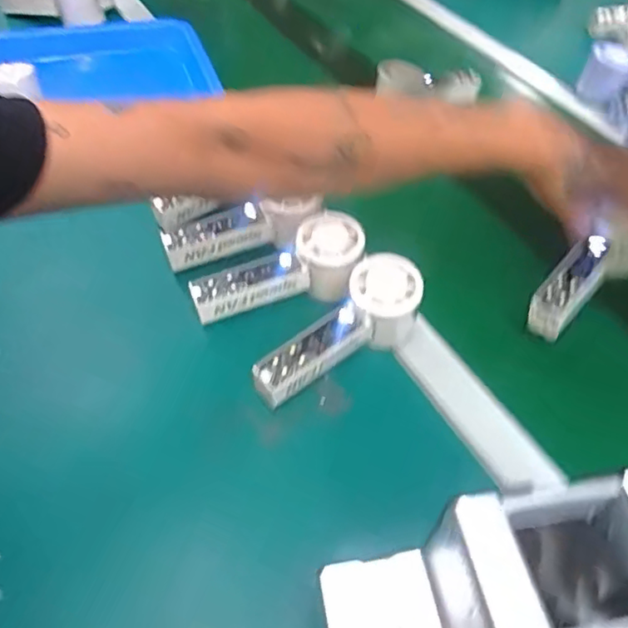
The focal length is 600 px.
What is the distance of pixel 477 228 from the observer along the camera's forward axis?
62.6cm

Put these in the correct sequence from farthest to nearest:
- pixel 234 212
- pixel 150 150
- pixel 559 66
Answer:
1. pixel 559 66
2. pixel 234 212
3. pixel 150 150

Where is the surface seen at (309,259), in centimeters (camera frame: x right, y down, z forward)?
(-0.3, -4.5, 48.6)

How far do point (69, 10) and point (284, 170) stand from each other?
24.10 inches

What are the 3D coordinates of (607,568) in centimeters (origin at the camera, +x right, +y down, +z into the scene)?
(14.7, 12.7, 31.0)

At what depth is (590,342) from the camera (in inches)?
22.59

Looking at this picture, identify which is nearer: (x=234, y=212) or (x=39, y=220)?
(x=234, y=212)

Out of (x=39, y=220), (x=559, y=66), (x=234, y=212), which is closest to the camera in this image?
(x=234, y=212)

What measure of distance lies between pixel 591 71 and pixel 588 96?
1.29 inches

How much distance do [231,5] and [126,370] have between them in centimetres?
75.5

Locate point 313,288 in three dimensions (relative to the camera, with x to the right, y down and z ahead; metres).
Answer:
(-0.001, -0.023, 0.517)

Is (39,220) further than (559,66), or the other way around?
(559,66)

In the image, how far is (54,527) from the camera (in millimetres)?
543

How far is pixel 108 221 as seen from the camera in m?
0.606

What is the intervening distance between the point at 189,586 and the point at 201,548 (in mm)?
32

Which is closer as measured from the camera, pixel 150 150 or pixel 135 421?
pixel 150 150

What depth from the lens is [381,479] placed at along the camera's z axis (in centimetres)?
53.5

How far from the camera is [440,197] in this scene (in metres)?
0.636

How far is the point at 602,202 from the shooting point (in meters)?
0.475

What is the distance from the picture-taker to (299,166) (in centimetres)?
40.6

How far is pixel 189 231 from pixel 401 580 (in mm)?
341

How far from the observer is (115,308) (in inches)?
24.09

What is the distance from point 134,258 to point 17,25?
0.498 m
